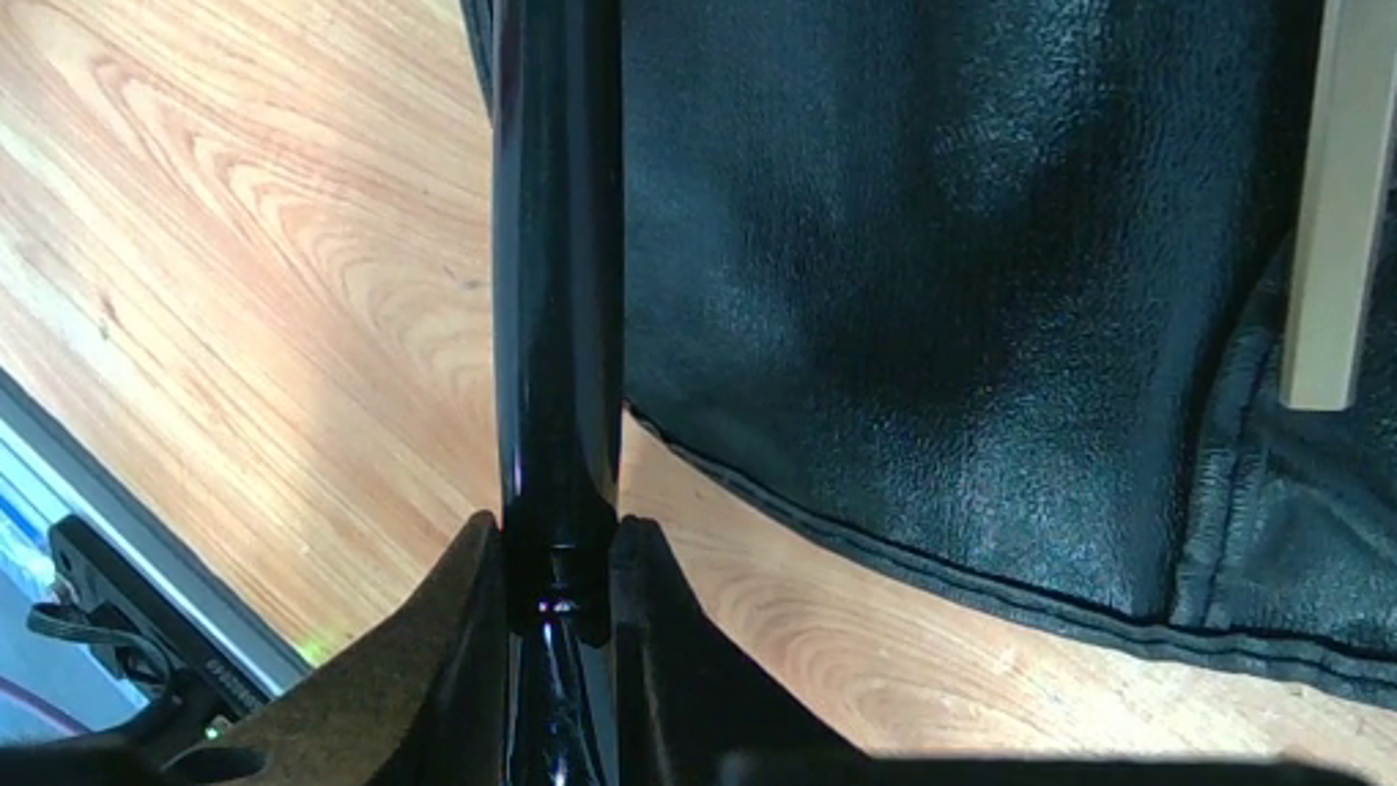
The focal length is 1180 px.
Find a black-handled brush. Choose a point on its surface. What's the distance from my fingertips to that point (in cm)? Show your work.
Where the fingertips would meet: at (571, 543), depth: about 14.9 cm
Black-handled brush: at (530, 327), depth: about 12.9 cm
Forward = object depth - fingertip depth = 12.9 - 14.9 = -2.0 cm
Right of the fingertips: about -0.4 cm
Down from the fingertips: about -2.6 cm
Distance = sqrt(forward^2 + right^2 + down^2) = sqrt((-2.0)^2 + (-0.4)^2 + (-2.6)^2) = 3.3 cm
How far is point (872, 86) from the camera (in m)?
0.132
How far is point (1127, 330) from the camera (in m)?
0.127
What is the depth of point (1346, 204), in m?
0.104
